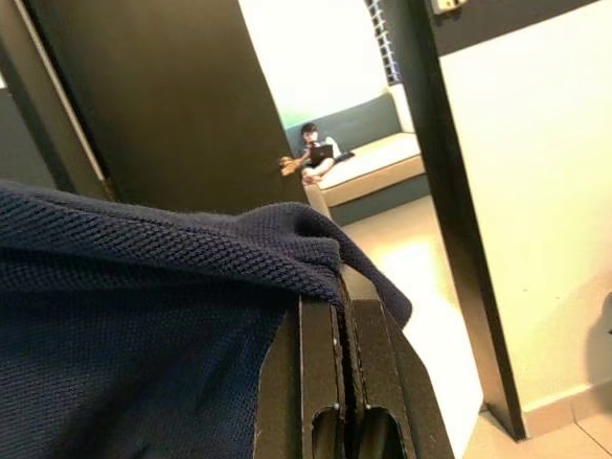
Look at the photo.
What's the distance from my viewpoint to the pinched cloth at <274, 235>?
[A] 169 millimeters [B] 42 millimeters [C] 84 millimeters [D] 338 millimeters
C
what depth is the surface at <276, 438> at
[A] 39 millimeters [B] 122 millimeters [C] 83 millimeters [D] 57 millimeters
D
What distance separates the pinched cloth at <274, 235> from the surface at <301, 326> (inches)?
0.8 inches
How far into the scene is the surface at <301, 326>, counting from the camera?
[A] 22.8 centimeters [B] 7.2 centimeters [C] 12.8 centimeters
B
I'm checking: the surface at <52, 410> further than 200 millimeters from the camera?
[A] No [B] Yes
A
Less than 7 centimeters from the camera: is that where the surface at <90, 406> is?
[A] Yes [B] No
B
